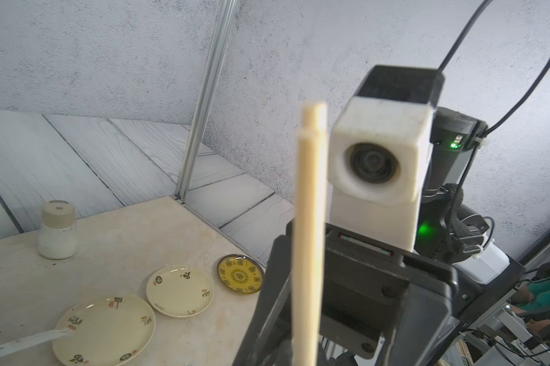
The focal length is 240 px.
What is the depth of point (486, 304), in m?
0.393
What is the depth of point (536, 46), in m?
0.494
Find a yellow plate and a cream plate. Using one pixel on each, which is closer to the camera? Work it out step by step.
Yellow plate: pixel (240, 271), depth ≈ 71.8 cm
Cream plate: pixel (111, 321), depth ≈ 45.8 cm
Comparison: 45.8 < 71.8
Answer: cream plate
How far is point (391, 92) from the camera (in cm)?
8.0
